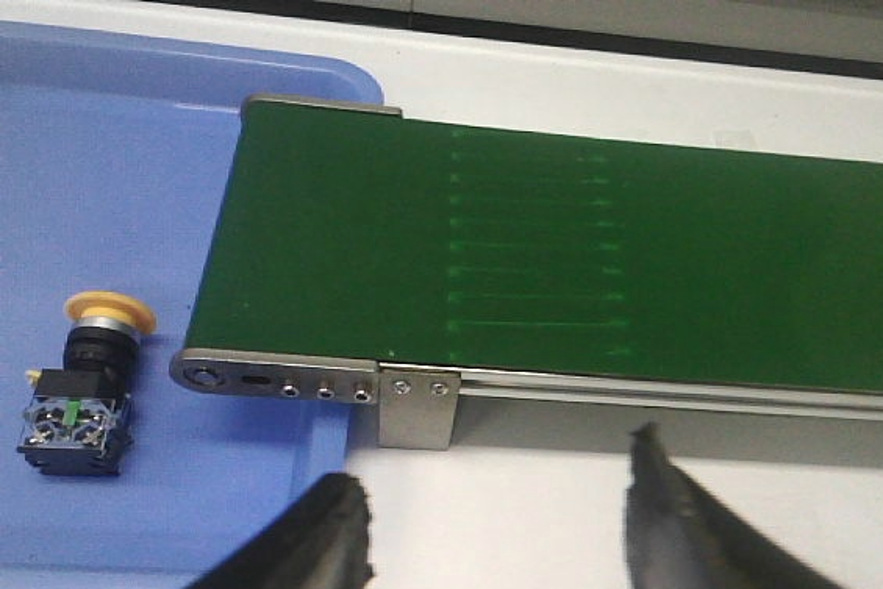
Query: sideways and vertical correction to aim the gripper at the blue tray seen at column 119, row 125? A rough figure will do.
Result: 209 mm to the left and 33 mm up should do it.
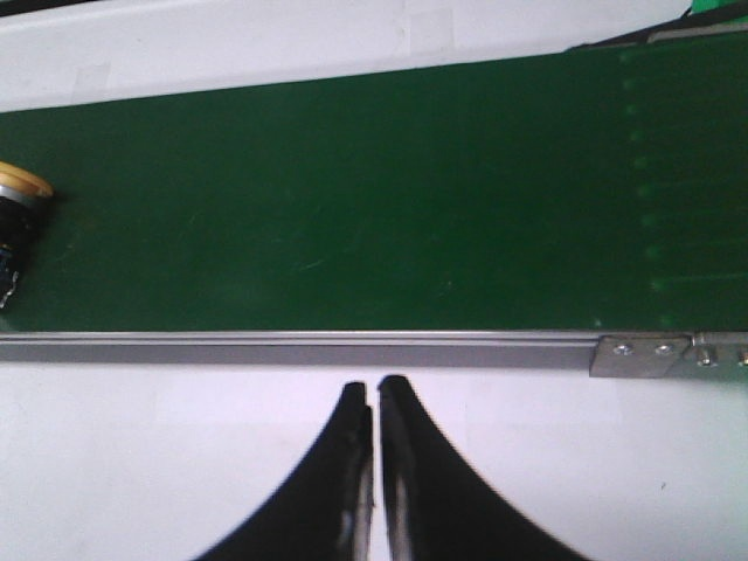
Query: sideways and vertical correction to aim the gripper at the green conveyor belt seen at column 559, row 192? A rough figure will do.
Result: 86 mm to the right and 10 mm up should do it.
